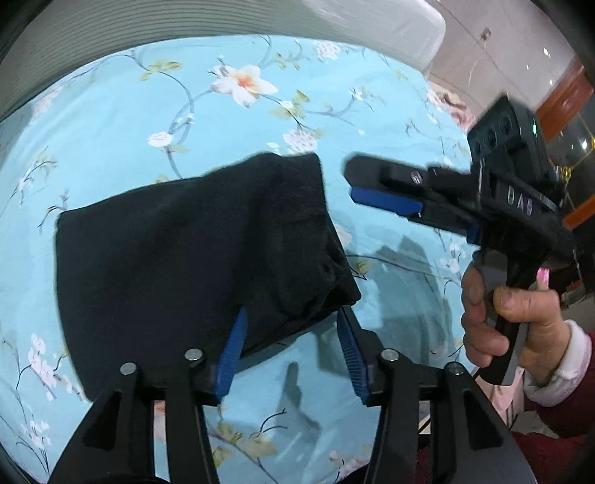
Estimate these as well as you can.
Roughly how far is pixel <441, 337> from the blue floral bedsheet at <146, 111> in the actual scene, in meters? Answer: Approximately 0.49 meters.
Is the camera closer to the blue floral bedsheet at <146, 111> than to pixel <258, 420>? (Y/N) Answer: N.
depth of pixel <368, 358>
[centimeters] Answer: Approximately 7 centimeters.
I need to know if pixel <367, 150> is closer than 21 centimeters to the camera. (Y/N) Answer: N.
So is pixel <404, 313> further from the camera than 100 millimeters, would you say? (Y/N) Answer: Y.
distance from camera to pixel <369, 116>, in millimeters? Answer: Approximately 364 millimeters.
